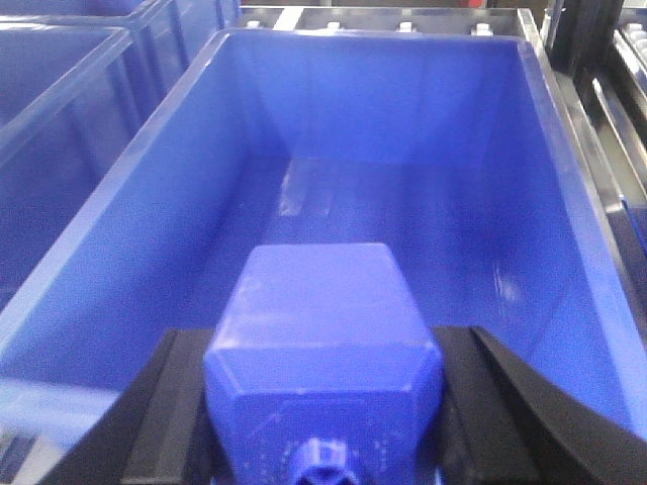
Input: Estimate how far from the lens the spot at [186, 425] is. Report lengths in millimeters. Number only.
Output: 77
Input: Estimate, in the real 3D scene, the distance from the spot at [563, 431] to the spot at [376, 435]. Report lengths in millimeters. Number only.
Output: 27
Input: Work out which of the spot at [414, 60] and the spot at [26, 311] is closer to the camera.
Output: spot at [26, 311]
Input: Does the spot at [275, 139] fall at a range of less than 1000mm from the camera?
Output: Yes
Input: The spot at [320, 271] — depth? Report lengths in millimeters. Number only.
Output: 103
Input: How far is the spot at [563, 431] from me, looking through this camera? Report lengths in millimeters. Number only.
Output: 70
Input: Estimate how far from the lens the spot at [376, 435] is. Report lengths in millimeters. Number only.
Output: 79
